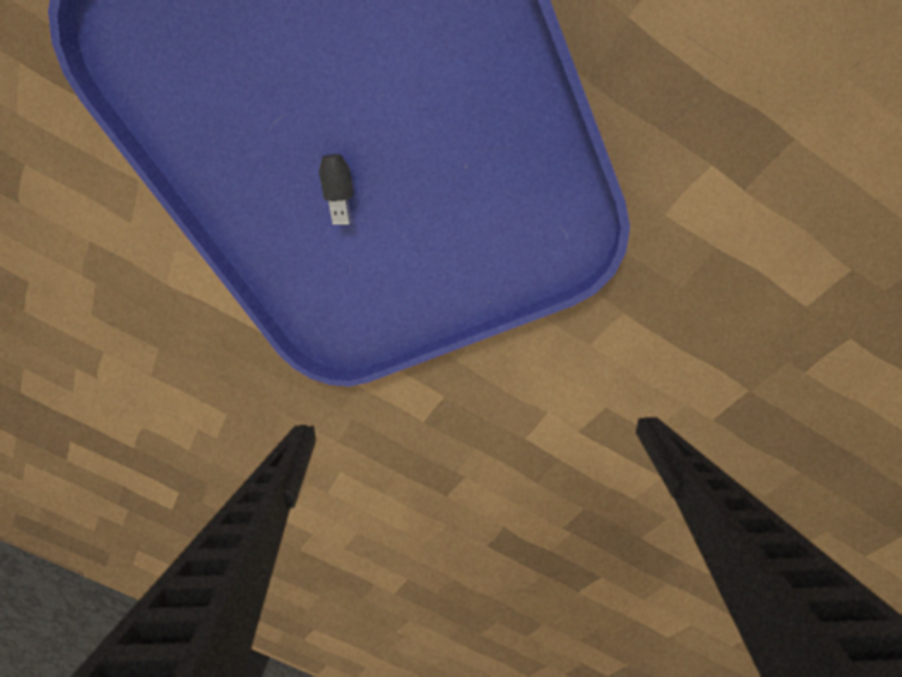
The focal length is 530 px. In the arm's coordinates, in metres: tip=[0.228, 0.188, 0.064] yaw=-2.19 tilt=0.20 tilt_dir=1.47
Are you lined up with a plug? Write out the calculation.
Plug: at (337, 186)
Spot straight below the gripper: (504, 248)
Gap right in the picture ≈ -0.076 m
Gap up in the picture ≈ 0.031 m
Picture right, in the arm's axes = (cos(yaw), sin(yaw)) = (cos(-2.19), sin(-2.19)) = (-0.580, -0.814)
Picture up, in the arm's axes = (-sin(yaw), cos(yaw)) = (0.814, -0.580)
Move = gap right × picture right + gap up × picture up = -0.076 × (-0.580, -0.814) + 0.031 × (0.814, -0.580) = (0.069, 0.044) m
Target = tip + move = (0.228, 0.188) + (0.069, 0.044) = (0.297, 0.232) m
Length of the move = √(0.069² + 0.044²) = 0.082 m
Lined up (within 0.02 m)? 0.082 ≥ 0.02, so no
